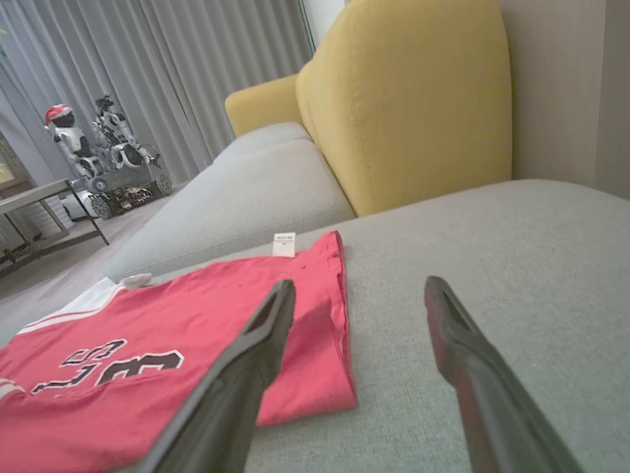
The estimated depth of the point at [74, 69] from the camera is 337.8 cm.
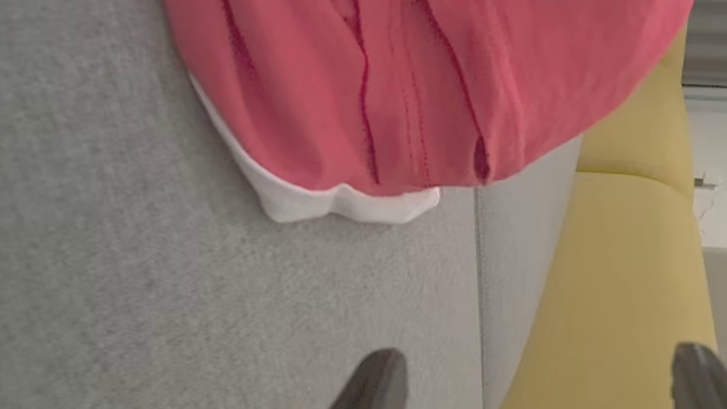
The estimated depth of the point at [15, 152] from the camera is 13.4 cm.
